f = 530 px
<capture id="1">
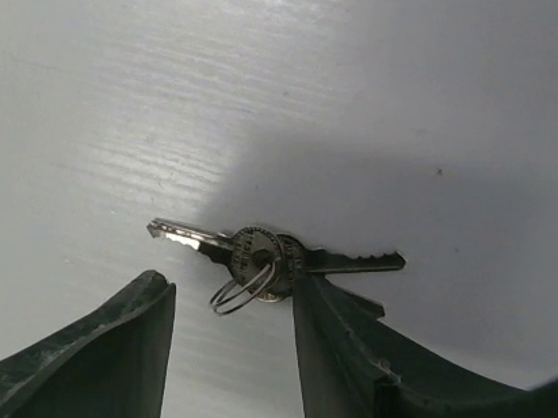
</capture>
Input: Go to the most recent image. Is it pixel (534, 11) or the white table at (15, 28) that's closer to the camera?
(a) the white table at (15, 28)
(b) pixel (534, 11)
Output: b
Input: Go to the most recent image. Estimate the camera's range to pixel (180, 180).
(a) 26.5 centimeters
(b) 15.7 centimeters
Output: b
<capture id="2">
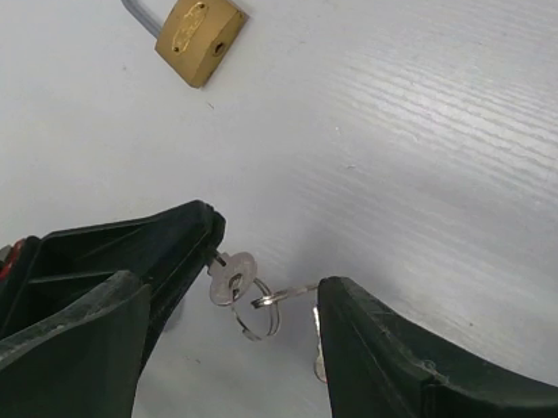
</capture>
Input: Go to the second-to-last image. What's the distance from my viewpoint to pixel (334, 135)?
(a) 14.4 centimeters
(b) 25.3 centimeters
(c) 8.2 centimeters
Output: a
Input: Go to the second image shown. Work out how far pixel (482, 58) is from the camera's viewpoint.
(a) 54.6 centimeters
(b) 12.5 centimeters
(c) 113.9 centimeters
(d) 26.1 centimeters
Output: d
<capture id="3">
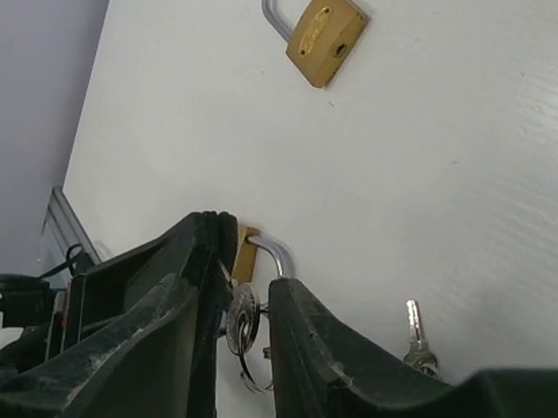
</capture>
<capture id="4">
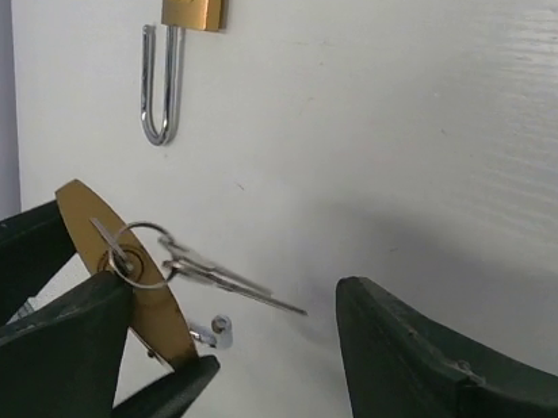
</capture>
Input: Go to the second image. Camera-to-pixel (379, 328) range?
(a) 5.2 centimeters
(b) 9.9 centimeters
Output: b
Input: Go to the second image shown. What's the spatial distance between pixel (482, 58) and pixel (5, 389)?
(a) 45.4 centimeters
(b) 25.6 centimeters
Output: b
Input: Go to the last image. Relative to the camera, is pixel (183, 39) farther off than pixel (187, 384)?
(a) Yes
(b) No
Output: a
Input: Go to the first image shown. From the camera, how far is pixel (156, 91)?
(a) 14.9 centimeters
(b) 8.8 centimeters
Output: a
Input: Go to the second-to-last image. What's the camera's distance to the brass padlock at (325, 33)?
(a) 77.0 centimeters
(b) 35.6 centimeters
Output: b
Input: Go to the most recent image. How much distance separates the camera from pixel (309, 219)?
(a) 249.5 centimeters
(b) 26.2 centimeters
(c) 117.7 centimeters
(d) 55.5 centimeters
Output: b
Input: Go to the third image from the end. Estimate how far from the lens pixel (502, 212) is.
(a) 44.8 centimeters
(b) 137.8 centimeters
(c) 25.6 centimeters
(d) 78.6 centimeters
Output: c
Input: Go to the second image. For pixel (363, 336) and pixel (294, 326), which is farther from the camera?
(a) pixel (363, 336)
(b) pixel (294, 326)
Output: b
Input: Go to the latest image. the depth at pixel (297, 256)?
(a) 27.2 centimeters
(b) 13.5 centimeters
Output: a
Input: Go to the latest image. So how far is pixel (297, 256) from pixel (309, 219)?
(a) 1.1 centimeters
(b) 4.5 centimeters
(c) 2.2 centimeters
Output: c
